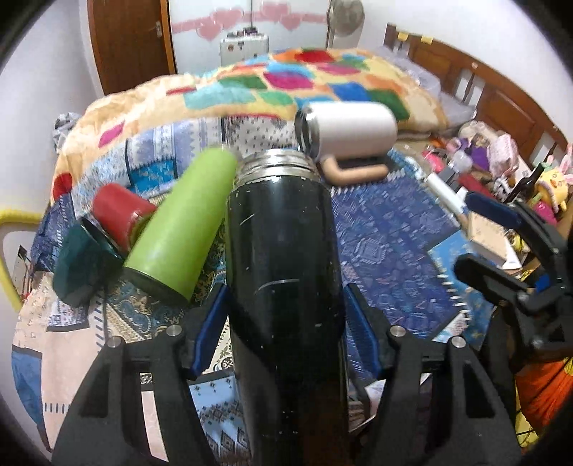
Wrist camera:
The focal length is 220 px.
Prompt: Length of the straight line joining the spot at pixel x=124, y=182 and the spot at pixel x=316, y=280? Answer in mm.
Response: around 477 millimeters

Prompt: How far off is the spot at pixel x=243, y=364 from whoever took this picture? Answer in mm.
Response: around 87 millimeters

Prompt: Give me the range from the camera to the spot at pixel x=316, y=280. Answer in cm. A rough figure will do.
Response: around 10 centimeters

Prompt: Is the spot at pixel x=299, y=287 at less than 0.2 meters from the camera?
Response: yes

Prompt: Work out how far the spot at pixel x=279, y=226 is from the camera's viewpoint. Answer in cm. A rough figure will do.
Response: around 10 centimeters

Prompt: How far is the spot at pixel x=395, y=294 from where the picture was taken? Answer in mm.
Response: around 187 millimeters

